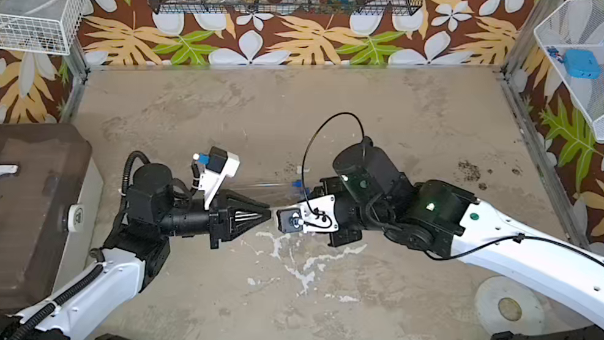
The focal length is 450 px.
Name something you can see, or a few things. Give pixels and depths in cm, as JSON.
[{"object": "brown plastic case", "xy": [16, 192], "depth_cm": 77.8}, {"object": "blue object in basket", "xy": [579, 63], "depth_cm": 87.1}]
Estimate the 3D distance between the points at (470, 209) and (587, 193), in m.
0.640
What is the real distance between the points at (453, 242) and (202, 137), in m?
0.695
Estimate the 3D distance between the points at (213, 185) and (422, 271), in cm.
47.4
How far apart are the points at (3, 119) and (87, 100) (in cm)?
26.2
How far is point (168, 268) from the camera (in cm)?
88.7
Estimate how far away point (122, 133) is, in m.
1.096
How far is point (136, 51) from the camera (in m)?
1.233
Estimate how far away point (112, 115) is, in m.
1.136
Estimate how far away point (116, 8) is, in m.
1.122
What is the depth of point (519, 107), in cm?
120.0
